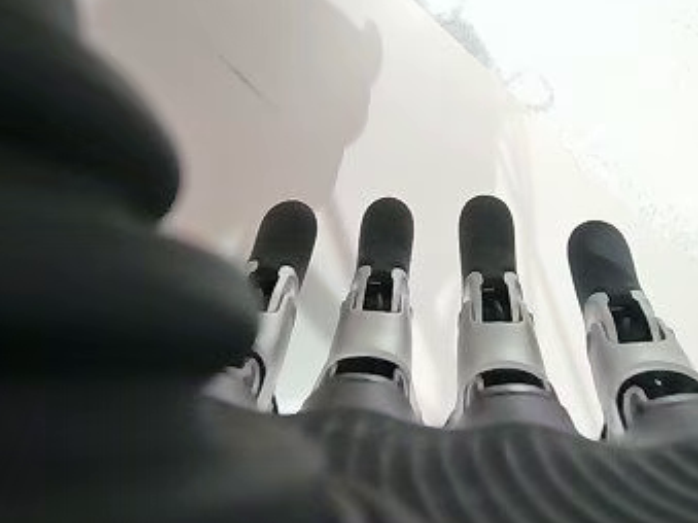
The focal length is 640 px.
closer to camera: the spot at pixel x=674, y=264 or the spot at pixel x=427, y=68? the spot at pixel x=427, y=68
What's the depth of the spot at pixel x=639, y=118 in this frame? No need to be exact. approx. 585 mm
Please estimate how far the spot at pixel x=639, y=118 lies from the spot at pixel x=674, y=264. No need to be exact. approx. 154 mm
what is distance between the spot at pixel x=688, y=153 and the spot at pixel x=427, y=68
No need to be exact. approx. 322 mm
